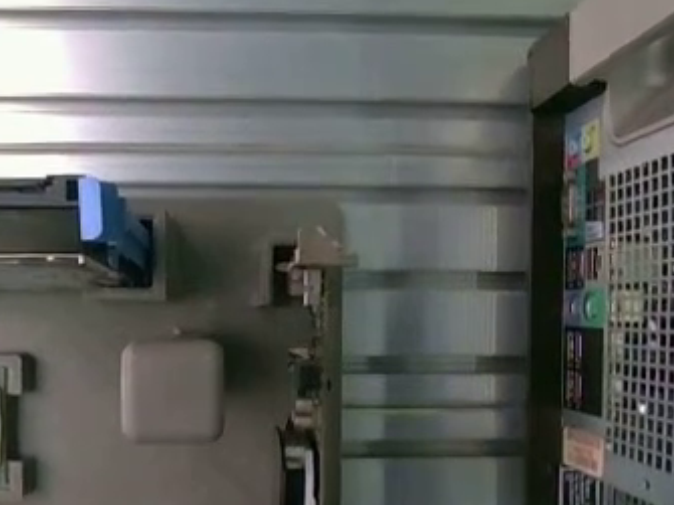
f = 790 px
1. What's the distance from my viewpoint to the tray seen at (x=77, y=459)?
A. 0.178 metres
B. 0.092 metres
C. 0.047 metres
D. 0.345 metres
D.
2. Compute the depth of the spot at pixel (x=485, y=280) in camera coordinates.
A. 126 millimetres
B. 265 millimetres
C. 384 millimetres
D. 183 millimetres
C.
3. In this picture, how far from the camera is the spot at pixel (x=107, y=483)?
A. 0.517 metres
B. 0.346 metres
B.
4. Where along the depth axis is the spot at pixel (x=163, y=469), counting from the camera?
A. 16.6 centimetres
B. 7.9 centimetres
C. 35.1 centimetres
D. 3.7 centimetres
C.
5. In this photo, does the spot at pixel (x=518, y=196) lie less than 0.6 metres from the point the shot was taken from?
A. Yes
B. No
A.
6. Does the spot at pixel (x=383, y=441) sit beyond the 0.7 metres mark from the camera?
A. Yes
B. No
B.
